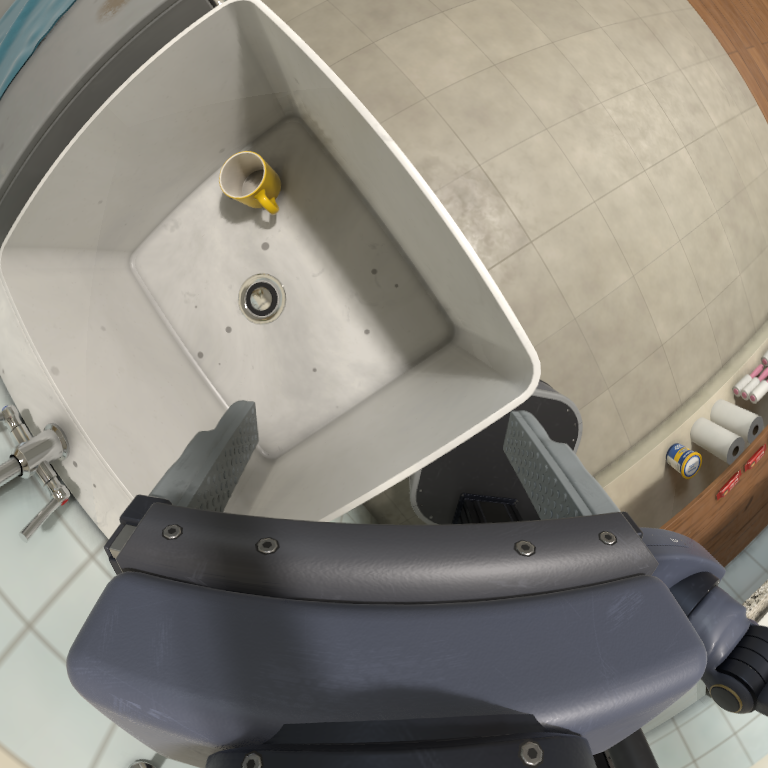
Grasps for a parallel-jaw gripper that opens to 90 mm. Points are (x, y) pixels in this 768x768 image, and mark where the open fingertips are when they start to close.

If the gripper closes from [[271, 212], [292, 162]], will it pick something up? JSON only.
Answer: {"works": false, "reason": "slips"}

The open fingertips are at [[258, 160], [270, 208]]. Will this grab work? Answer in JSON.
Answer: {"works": false, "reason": "too_narrow"}

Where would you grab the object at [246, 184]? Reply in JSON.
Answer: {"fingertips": [[244, 207], [268, 157]]}

